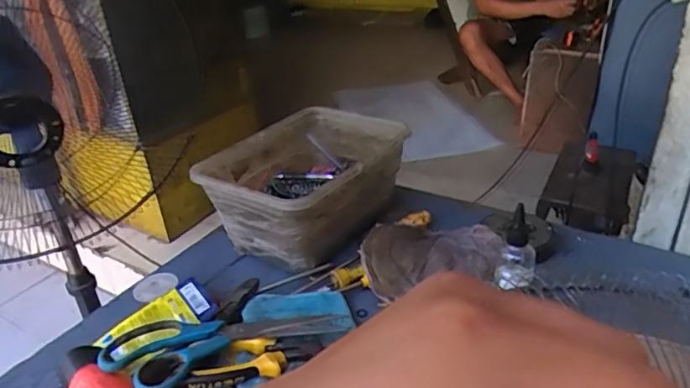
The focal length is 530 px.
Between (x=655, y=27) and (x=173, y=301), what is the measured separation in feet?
2.437

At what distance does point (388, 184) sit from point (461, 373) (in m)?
0.640

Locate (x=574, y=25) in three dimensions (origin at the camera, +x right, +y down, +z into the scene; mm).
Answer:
(938, -687, 2156)

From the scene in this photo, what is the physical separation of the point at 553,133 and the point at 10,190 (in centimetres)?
171.8

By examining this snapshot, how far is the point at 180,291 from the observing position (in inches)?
23.11

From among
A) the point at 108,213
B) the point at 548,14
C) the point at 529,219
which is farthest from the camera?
the point at 548,14

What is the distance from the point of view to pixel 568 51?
5.798ft

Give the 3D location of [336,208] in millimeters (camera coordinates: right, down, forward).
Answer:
(-11, 18, 658)

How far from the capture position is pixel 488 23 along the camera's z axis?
2258 mm

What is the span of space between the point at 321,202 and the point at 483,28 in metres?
1.888

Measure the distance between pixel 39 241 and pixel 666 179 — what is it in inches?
37.01

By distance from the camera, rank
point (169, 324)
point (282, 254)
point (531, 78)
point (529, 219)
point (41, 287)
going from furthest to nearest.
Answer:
point (531, 78) > point (41, 287) > point (529, 219) > point (282, 254) > point (169, 324)

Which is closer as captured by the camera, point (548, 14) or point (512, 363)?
point (512, 363)

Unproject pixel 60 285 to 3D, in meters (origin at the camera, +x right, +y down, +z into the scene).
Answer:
(-0.889, 0.284, 1.647)

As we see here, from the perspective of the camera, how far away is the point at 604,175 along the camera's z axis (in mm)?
930

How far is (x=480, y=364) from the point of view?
4.64 inches

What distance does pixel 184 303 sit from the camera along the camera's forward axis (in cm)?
58.4

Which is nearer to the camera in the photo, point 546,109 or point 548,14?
point 546,109

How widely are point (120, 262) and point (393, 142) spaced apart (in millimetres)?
1173

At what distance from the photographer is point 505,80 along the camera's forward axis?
2290 mm

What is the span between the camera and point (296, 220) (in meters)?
0.602

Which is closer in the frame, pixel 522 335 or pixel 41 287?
pixel 522 335

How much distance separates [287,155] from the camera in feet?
2.664
